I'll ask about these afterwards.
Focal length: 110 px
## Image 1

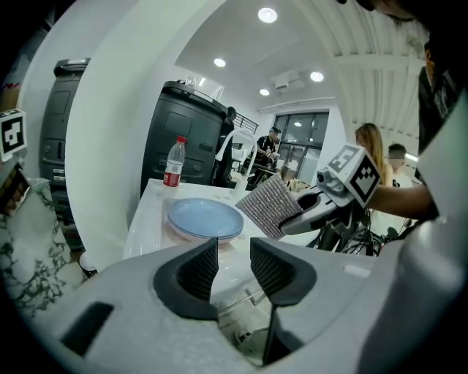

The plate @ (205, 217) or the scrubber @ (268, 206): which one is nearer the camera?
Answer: Going with the scrubber.
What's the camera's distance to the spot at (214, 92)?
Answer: That's 543.9cm.
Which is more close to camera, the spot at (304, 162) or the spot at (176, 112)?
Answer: The nearer one is the spot at (176, 112).
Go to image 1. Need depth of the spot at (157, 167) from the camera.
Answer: Around 59.8cm.
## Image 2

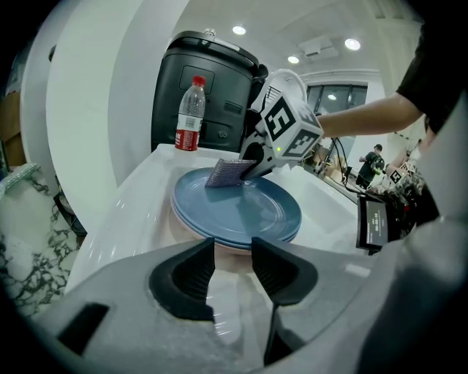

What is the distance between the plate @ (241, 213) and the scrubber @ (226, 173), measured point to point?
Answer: That's roughly 8.9cm.
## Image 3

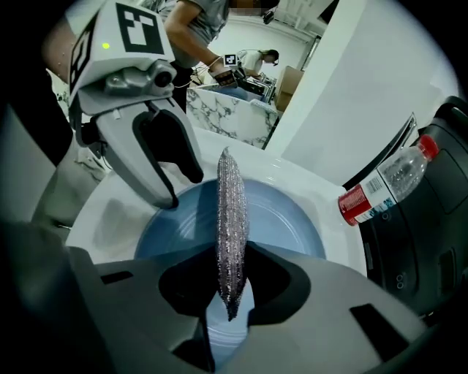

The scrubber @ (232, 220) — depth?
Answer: Estimated at 8.9cm.
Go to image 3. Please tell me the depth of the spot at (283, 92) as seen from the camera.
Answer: 83.9cm or so.
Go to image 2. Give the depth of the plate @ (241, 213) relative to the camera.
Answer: 20.5cm.
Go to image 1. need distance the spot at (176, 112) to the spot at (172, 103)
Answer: My estimate is 6.0cm.
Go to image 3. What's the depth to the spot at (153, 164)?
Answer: I'd estimate 7.8cm.
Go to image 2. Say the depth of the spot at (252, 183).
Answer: Estimated at 30.2cm.
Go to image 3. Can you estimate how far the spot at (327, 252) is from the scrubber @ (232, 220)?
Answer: That's roughly 19.5cm.
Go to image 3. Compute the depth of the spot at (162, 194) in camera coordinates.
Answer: 8.4cm, roughly.
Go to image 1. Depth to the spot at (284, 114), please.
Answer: The spot at (284, 114) sits about 645.2cm away.
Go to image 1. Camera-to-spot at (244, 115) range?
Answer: Somewhere near 674.2cm.
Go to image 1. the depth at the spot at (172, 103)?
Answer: The spot at (172, 103) sits about 52.2cm away.
